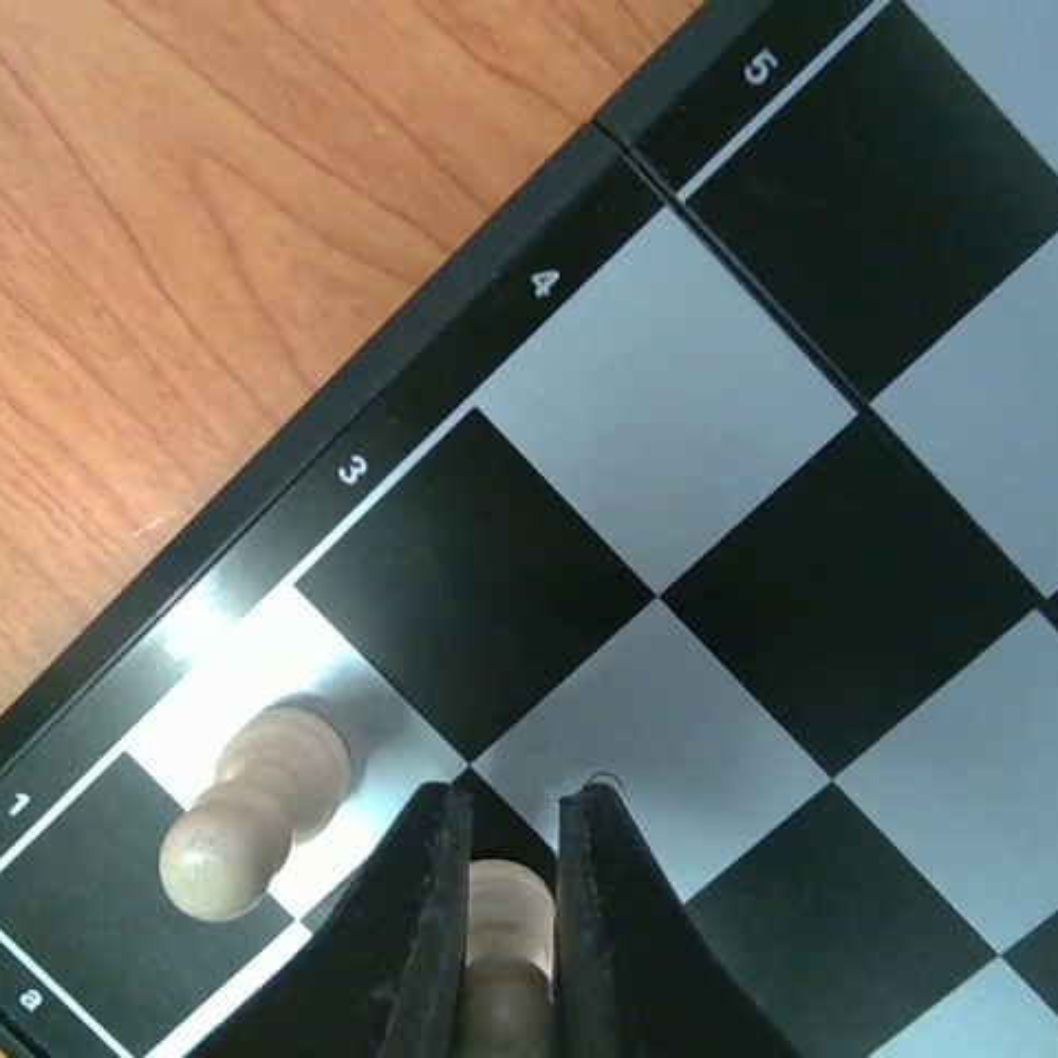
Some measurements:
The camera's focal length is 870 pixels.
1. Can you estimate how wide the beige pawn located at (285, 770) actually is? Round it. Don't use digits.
one centimetre
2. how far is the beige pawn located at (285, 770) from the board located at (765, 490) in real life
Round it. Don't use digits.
six centimetres
